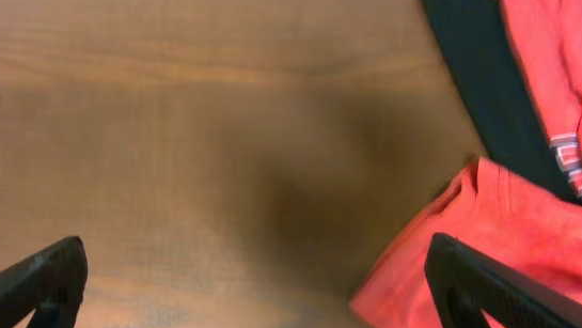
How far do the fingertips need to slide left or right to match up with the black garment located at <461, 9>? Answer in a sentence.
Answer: The arm's lateral step to align the jaws with the black garment is 20.1cm to the right.
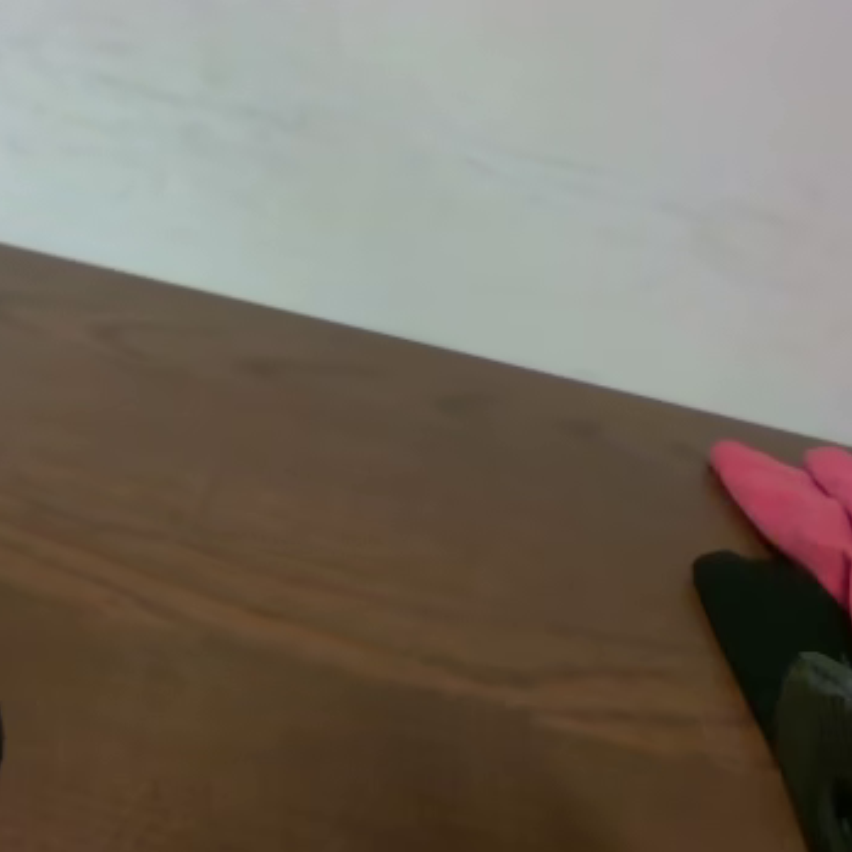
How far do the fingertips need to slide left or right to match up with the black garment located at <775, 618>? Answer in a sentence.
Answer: The arm's lateral step to align the jaws with the black garment located at <775, 618> is 19.5cm to the right.
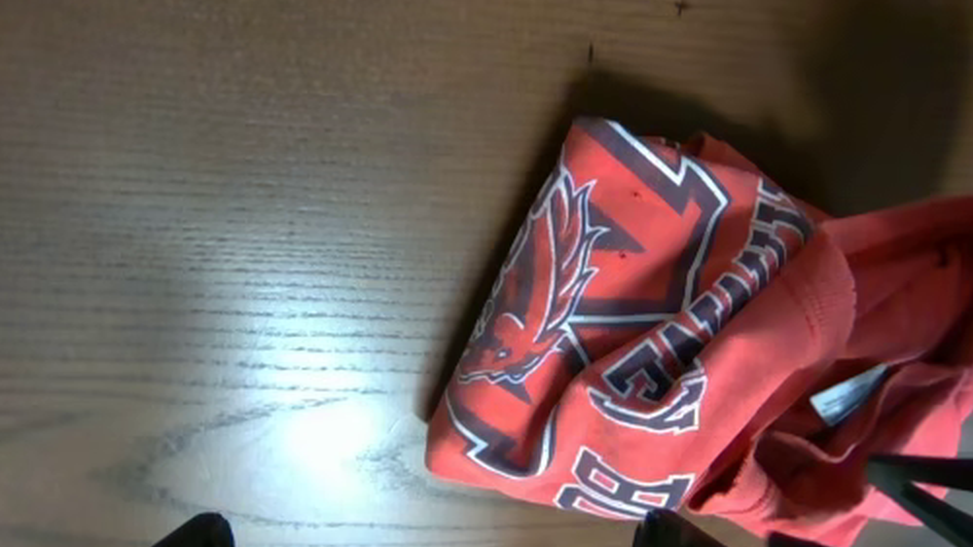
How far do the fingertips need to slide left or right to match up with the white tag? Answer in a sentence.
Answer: The arm's lateral step to align the jaws with the white tag is 16.7cm to the right.
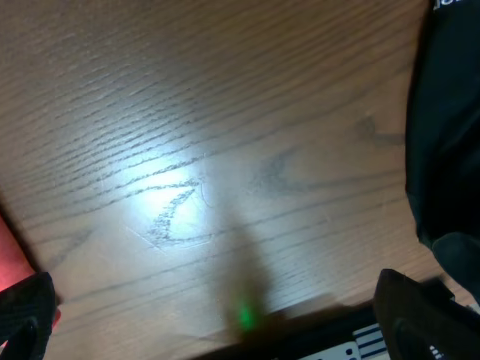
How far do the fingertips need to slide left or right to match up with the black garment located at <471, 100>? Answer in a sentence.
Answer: The arm's lateral step to align the jaws with the black garment is 16.5cm to the right.
